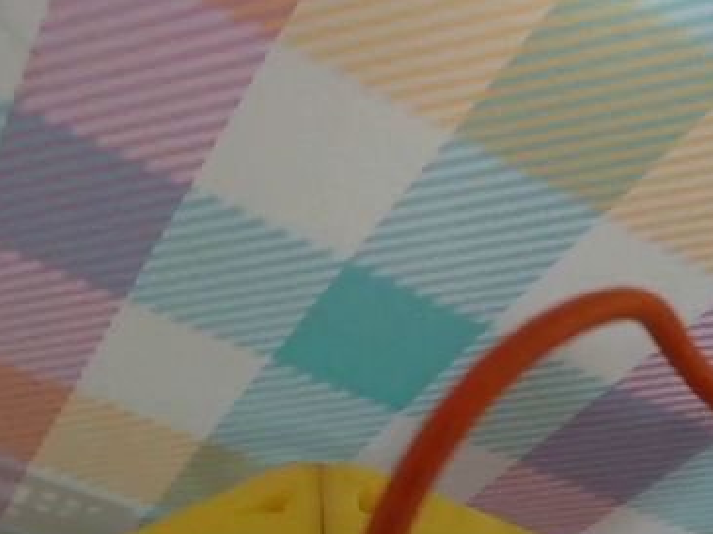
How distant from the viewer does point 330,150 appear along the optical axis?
0.345 metres

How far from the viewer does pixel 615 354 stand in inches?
16.99

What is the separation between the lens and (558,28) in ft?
1.005

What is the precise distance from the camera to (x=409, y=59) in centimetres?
31.5

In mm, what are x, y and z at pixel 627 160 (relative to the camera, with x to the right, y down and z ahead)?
(121, -48, 348)

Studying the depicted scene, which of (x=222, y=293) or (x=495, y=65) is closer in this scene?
(x=495, y=65)

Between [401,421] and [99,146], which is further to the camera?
[401,421]

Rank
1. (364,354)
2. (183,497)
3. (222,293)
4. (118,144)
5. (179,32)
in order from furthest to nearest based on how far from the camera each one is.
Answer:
(183,497) > (364,354) > (222,293) > (118,144) > (179,32)

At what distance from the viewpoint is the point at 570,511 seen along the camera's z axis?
53.3 cm

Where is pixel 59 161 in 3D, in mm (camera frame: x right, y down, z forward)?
(-138, -49, 349)

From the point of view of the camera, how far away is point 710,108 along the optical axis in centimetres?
33.0

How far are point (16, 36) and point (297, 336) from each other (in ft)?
0.684

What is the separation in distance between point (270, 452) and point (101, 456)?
11.1 cm

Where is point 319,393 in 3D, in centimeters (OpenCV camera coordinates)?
(-2.2, 7.3, 45.7)

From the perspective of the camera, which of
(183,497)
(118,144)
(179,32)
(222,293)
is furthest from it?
(183,497)

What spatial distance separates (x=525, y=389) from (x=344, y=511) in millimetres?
386

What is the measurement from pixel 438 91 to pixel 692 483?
0.333 metres

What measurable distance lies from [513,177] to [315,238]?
9.9 cm

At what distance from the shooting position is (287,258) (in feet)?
1.271

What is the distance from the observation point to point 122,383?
1.488 feet

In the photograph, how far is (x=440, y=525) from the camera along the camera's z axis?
0.078 meters

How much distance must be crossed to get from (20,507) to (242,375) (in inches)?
8.71
